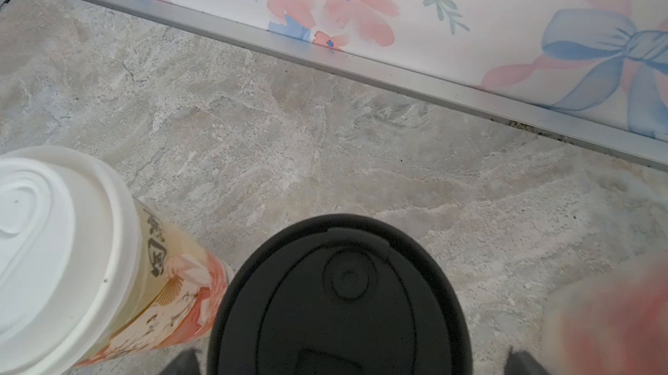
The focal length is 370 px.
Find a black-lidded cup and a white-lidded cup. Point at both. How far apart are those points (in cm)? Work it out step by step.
Black-lidded cup: at (341, 287), depth: about 11.9 cm
White-lidded cup: at (0, 276), depth: about 12.9 cm
Offset across the image: about 11.8 cm
Depth offset = 12.9 - 11.9 = 1.0 cm
Total distance = sqrt(offset across the image^2 + depth offset^2) = sqrt(11.8^2 + 1.0^2) = 11.8 cm
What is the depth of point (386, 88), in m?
0.367
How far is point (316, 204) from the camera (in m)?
0.322
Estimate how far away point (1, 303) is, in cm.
12.7
